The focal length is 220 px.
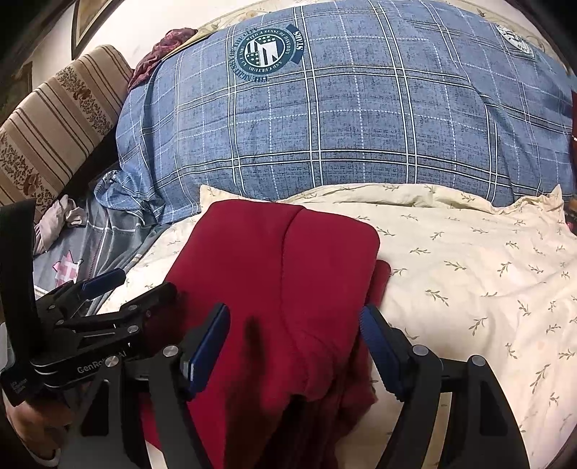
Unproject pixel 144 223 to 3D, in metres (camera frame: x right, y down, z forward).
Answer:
(-0.344, -0.055, 0.438)

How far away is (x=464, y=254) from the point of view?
193 millimetres

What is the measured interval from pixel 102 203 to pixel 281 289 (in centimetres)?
53.4

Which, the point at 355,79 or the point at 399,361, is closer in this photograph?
the point at 399,361

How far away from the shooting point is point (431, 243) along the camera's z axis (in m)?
0.23

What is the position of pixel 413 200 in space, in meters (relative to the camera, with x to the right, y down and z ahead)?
(0.186, -0.071, 0.301)

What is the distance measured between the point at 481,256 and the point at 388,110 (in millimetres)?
248

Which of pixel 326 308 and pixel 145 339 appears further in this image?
pixel 326 308

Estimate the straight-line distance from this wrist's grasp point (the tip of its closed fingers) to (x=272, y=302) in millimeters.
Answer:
22

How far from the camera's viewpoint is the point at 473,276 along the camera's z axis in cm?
16.9

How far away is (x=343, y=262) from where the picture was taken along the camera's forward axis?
6.23 inches

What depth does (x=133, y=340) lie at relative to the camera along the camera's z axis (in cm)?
8.8

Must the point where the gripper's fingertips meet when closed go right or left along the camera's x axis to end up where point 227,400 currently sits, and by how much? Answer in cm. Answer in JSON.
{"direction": "left", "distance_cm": 3.6}

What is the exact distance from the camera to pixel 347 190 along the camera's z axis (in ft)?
1.08

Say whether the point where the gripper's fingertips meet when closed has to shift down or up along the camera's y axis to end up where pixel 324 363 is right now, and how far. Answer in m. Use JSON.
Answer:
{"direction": "down", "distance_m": 0.027}

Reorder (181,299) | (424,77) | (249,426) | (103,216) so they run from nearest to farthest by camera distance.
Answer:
1. (249,426)
2. (181,299)
3. (424,77)
4. (103,216)

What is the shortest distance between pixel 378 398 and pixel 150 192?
558 millimetres

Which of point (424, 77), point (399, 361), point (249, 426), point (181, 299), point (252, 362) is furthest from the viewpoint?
point (424, 77)

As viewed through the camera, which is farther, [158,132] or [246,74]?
[158,132]

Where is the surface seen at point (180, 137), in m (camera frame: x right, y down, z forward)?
(-0.240, -0.236, 0.395)

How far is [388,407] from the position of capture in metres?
0.11

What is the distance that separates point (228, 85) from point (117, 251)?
41.1cm

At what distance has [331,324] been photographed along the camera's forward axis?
0.13 m

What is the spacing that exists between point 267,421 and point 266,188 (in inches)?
13.93

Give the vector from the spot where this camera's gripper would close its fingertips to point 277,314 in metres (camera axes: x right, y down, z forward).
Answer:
(-0.010, 0.006, 0.009)

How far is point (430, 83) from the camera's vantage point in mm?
229

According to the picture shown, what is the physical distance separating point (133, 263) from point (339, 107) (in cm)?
45.3
